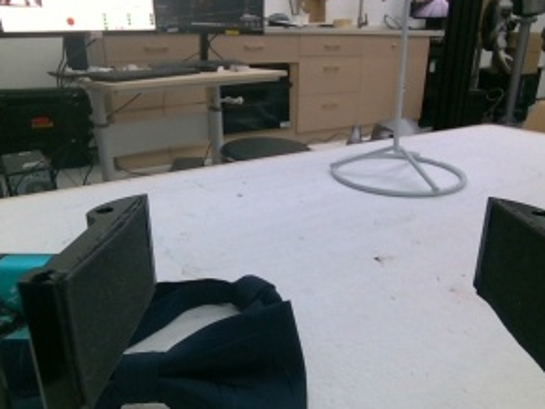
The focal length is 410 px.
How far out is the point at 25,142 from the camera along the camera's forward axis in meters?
2.42

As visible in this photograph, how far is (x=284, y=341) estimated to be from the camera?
0.15 meters

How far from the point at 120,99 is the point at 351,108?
70.06 inches

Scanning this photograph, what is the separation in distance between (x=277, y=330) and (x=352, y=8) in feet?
11.82

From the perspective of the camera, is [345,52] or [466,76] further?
[345,52]

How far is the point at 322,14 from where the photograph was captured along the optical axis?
3113 mm

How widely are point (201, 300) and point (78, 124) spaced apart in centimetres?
260.4

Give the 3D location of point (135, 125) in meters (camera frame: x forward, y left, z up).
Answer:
(1.865, 0.624, 0.358)

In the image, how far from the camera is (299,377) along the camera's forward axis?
155 mm

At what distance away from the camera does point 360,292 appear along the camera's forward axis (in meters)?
0.24

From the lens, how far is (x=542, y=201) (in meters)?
0.37

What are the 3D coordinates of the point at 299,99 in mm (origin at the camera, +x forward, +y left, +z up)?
(3057, -205, 784)

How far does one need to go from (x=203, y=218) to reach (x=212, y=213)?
0.01 m

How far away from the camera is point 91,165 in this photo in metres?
2.70

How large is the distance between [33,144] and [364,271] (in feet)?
8.76

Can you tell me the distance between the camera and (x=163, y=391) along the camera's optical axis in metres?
0.15

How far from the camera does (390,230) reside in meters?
0.31

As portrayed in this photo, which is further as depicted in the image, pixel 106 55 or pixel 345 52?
pixel 345 52

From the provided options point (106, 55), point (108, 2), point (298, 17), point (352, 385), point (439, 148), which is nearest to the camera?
point (352, 385)

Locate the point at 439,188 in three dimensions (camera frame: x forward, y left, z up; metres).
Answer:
(0.400, -0.164, 0.016)

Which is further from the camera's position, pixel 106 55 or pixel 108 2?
pixel 106 55

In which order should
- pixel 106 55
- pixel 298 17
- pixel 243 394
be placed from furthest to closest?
pixel 298 17 > pixel 106 55 > pixel 243 394

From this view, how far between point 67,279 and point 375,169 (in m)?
0.42
